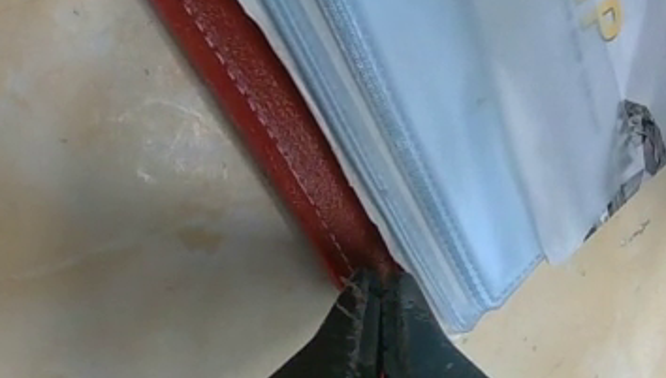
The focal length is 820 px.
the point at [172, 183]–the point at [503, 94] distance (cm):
6.0
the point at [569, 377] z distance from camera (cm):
19.6
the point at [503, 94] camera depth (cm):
14.4
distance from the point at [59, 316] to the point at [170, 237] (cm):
2.1
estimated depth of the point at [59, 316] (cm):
12.7
